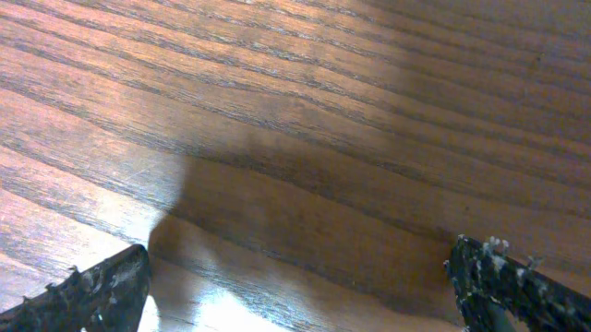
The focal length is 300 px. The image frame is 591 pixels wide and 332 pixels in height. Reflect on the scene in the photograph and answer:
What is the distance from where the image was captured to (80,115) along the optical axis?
3.90 inches

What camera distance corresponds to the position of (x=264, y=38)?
0.10m

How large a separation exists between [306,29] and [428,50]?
0.04 metres

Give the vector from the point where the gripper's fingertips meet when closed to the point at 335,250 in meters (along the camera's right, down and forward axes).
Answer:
(0.014, -0.006, 0.004)

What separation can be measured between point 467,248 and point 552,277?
39 mm

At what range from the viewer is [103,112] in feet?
0.33

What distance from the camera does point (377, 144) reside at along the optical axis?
9.8 cm

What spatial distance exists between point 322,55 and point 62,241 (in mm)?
107

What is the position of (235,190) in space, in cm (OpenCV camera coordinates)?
(-1.9, 0.9, 9.9)

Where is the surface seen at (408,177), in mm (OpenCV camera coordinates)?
(38, 4, 98)

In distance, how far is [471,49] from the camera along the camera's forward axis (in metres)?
0.10

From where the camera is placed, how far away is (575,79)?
0.318 feet

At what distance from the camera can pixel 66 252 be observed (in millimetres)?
100

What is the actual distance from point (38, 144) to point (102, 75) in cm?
3.2

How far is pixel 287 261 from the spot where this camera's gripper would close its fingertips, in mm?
5

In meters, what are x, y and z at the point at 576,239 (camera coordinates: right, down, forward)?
(0.094, 0.025, 0.098)

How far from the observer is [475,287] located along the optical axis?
83 millimetres

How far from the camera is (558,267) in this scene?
3.86 inches

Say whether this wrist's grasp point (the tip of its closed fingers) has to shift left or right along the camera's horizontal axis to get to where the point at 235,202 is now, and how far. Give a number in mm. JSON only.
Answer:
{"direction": "left", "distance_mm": 19}

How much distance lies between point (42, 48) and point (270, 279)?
0.11 meters
